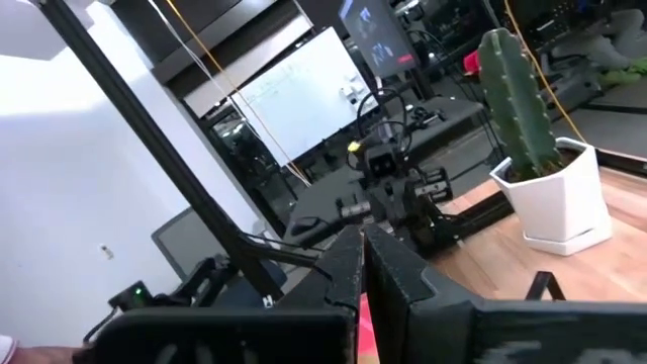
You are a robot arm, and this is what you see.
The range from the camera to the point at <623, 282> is 425 millimeters.
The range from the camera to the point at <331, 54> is 3309 millimeters.
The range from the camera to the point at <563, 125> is 2889 millimeters.
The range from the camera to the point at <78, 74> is 3063 millimeters.
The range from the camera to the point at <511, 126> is 494 millimeters.
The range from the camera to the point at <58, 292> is 2422 millimeters.
